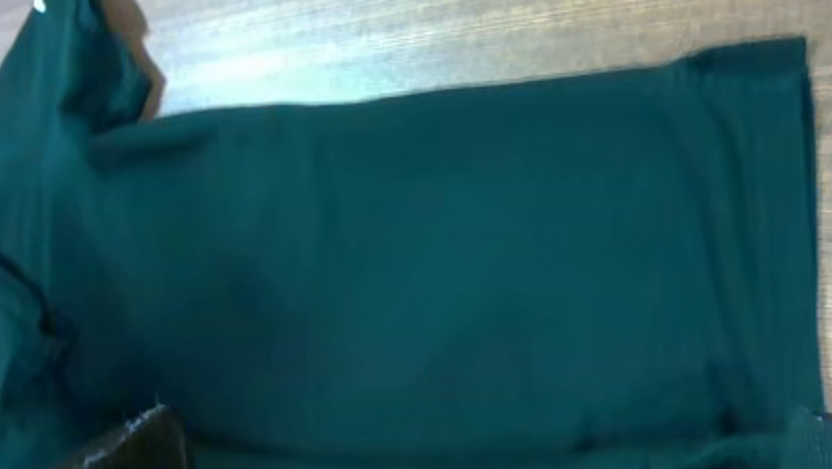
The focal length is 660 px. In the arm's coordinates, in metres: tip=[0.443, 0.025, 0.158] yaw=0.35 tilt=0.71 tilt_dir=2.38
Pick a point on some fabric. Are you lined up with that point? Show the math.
Fabric: at (453, 294)
Going straight down, the gripper lands at: (657, 374)
Offset right in the picture ~ -0.087 m
Offset up in the picture ~ 0.031 m
Picture right, in the arm's axes = (cos(yaw), sin(yaw)) = (cos(0.35), sin(0.35)) = (0.939, 0.343)
Picture up, in the arm's axes = (-sin(yaw), cos(yaw)) = (-0.343, 0.939)
Move = offset right * picture right + offset up * picture up = -0.087 * (0.939, 0.343) + 0.031 * (-0.343, 0.939) = (-0.092, -0.001) m
Target = tip + move = (0.443, 0.025) + (-0.092, -0.001) = (0.351, 0.024) m
Distance to move = sqrt((-0.092)**2 + (-0.001)**2) = 0.092 m
Lined up (within 0.02 m)? 0.092 >= 0.02, so no
